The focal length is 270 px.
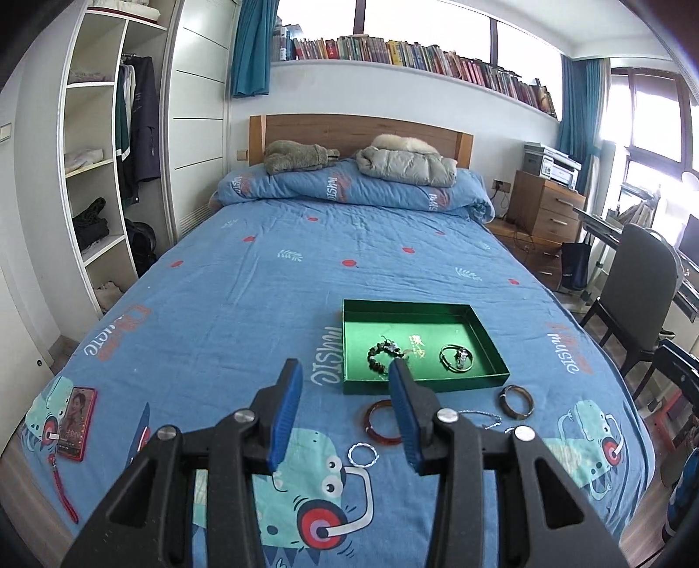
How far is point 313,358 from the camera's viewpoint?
0.459 m

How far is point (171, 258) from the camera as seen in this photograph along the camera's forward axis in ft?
2.553

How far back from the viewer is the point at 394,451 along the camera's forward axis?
0.325m

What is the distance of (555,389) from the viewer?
39.9cm

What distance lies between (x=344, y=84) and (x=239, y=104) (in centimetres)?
76.7

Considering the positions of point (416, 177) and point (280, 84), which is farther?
point (280, 84)

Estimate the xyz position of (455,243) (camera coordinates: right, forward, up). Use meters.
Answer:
(0.447, 1.023, 0.208)

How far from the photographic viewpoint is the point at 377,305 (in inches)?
22.44

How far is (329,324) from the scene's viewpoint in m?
0.541

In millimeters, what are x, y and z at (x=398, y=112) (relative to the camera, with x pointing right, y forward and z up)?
(357, 1503, 1242)

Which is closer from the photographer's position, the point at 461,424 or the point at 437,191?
the point at 461,424

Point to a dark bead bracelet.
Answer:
[378, 355]

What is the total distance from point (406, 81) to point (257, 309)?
1.800 metres

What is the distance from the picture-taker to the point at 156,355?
423 mm

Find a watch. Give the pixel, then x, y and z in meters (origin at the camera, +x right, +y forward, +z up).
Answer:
[455,358], at (0.211, 0.474, -0.122)

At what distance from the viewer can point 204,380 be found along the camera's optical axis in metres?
0.395

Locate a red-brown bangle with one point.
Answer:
(379,423)

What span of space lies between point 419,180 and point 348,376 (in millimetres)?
1194

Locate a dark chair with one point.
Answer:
[634, 279]

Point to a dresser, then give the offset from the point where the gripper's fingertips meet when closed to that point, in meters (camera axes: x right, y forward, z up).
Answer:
(546,210), offset (1.398, 1.288, 0.620)

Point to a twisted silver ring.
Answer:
[362,455]

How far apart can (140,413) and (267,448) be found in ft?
1.419
